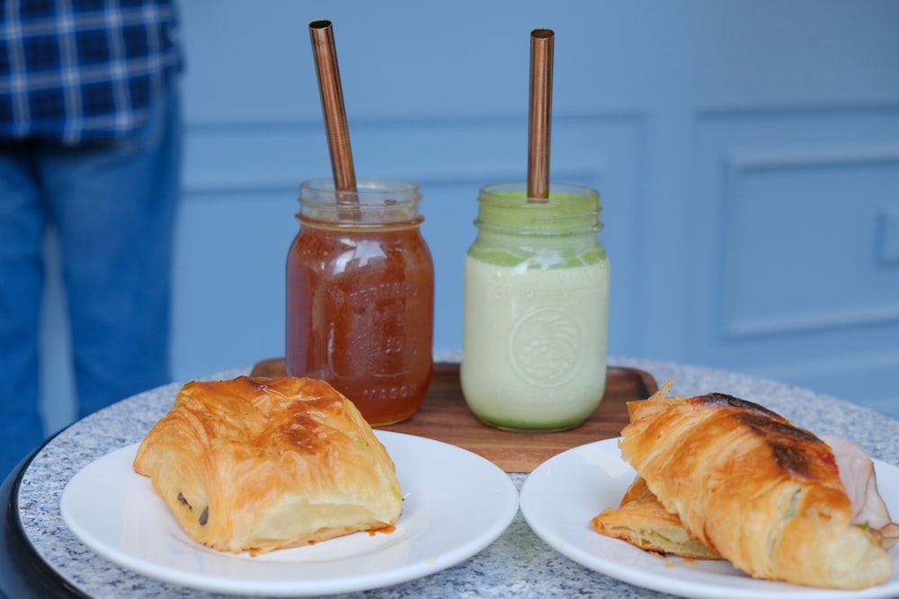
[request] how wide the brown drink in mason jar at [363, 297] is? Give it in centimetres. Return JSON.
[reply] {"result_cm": 7.8}
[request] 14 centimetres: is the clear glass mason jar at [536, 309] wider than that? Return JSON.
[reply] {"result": false}
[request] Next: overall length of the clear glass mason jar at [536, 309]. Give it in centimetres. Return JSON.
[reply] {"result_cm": 13.0}
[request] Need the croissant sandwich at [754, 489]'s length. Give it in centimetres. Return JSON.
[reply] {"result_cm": 13.1}
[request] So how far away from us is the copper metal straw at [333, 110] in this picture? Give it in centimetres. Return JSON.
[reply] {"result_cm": 89.1}
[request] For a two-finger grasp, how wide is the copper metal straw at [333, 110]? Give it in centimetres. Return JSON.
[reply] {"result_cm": 1.1}
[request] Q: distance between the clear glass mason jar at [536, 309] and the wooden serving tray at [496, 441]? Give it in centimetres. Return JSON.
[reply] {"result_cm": 7.3}
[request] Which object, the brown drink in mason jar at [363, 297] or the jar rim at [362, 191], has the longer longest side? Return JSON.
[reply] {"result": "brown drink in mason jar"}
